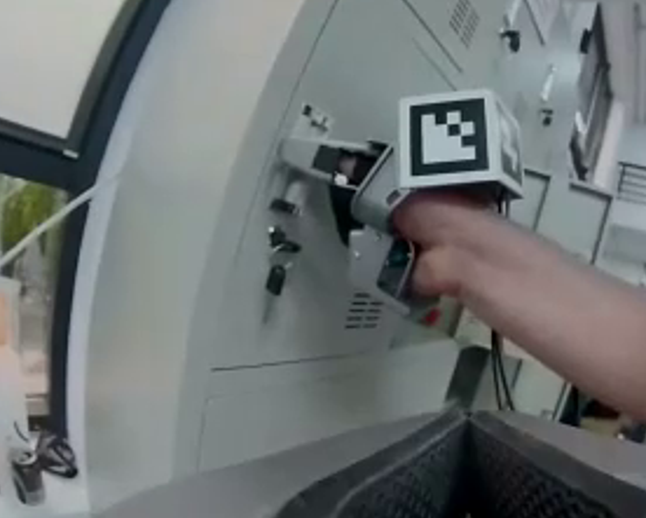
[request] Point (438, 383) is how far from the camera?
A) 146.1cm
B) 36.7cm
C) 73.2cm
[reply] C) 73.2cm
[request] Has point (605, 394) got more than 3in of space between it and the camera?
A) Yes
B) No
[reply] A) Yes
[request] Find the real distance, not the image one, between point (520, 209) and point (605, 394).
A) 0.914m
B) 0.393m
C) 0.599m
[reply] C) 0.599m
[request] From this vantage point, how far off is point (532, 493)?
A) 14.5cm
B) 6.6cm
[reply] B) 6.6cm
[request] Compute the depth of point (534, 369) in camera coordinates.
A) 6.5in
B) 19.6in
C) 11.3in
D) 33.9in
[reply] D) 33.9in
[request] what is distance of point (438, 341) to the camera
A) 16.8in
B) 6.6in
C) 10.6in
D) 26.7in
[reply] D) 26.7in
